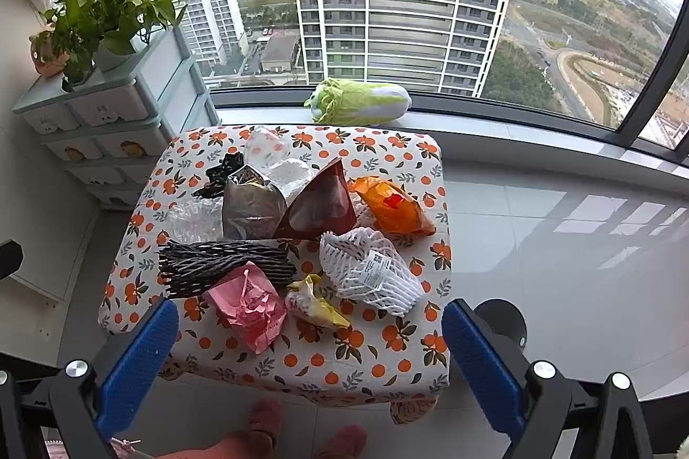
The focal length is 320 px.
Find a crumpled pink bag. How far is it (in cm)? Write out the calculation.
Location: (248, 305)
Edges: (226, 275), (276, 338)
Span in the image = √((276 − 226)² + (338 − 275)²) = 80 px
True span ≈ 12.2 cm
Distance = focal length × true span / span in the image = 320 × 12.2 / 80 = 48.8 cm
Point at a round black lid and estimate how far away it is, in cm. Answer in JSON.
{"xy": [501, 321], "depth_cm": 85.7}
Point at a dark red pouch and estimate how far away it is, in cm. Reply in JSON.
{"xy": [320, 205], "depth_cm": 50.7}
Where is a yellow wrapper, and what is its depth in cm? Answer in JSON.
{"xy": [313, 305], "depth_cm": 44.9}
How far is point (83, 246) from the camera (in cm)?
130.0
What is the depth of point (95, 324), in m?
1.128
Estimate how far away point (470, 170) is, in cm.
138.9
